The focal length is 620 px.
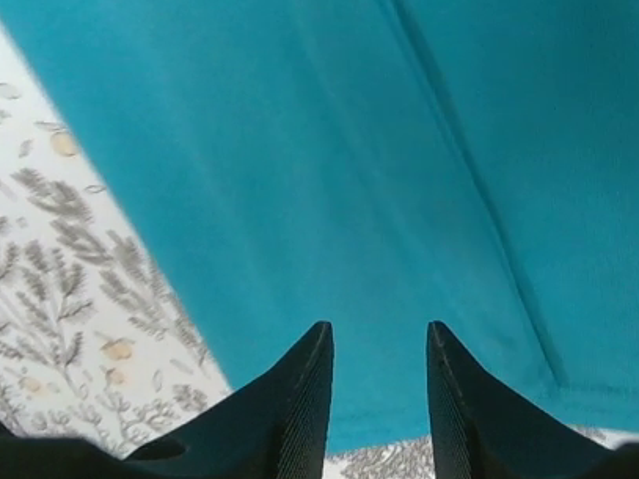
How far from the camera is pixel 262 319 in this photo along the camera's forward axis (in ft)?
0.807

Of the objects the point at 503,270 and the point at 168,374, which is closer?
the point at 503,270

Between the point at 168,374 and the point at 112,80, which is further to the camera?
the point at 168,374

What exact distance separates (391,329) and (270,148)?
0.079 metres

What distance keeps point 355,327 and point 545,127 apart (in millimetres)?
102

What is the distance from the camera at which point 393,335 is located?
0.749ft

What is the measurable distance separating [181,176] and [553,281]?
0.132 metres

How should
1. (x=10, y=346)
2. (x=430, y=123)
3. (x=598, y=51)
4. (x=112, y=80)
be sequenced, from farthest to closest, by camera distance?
(x=10, y=346)
(x=112, y=80)
(x=430, y=123)
(x=598, y=51)

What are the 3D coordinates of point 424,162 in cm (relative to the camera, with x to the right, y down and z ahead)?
(3.3, -2.4, 19.0)

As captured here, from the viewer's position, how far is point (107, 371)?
29.7 cm

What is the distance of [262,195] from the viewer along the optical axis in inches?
8.51

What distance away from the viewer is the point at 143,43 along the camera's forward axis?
0.199 m

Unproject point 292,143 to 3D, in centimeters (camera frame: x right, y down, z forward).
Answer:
(-0.8, -3.1, 20.2)

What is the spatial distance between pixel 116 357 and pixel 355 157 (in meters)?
0.159

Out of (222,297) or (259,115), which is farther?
(222,297)

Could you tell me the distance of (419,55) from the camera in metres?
0.174

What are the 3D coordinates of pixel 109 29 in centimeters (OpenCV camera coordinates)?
(-6.5, -6.5, 20.0)

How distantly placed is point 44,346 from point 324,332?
0.687 feet

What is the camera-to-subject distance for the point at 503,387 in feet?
0.324

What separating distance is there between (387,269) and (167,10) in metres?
0.107

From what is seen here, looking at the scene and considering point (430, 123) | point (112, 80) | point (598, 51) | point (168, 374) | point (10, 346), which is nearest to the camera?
point (598, 51)

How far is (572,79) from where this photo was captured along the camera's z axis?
163 mm

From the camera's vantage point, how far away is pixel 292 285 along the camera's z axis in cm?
23.2
